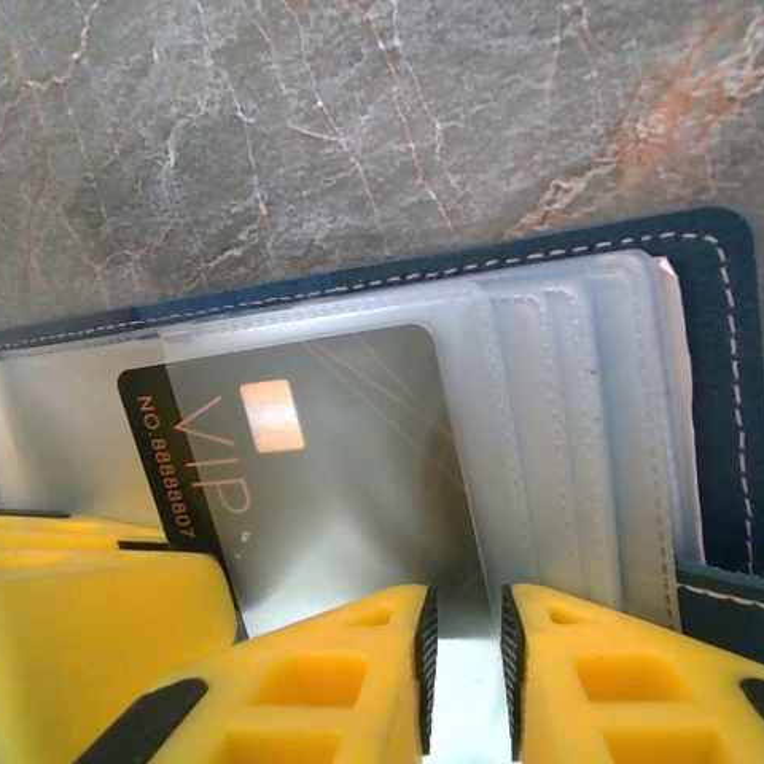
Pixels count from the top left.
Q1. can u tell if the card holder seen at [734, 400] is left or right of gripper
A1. Right

